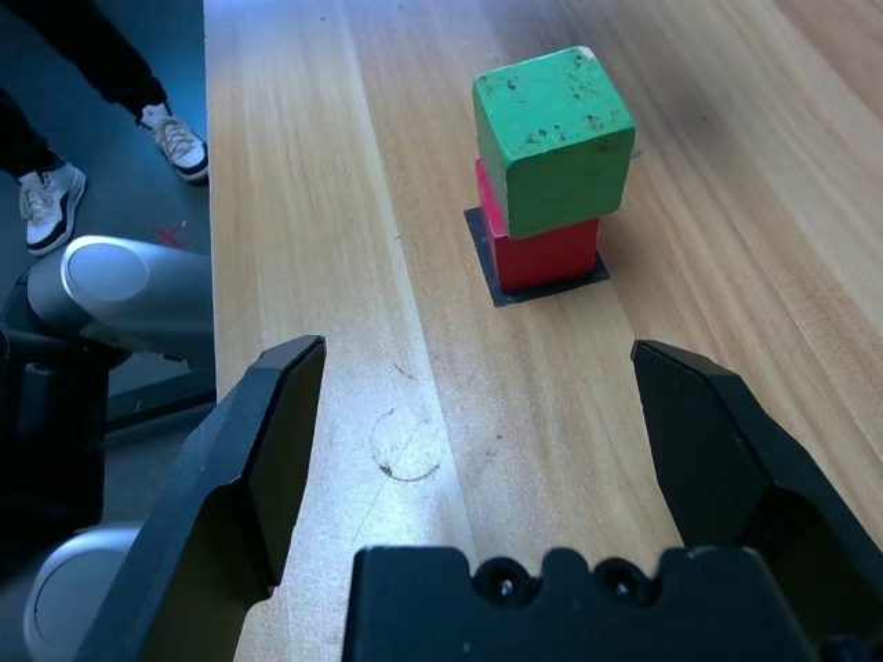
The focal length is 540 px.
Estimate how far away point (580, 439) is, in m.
0.194
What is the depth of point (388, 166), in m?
0.271
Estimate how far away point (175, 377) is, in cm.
109.9
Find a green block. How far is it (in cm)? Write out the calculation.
Position in the image: (553, 120)
Edges: (533, 59), (580, 221)
Span in the image = √((580 - 533)² + (221 - 59)²) = 169 px
Real span ≈ 5.5 cm
Depth = focal length · real span / span in the image = 540 · 5.5 / 169 = 17.6 cm
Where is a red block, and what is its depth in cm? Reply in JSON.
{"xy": [553, 255], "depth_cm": 20.8}
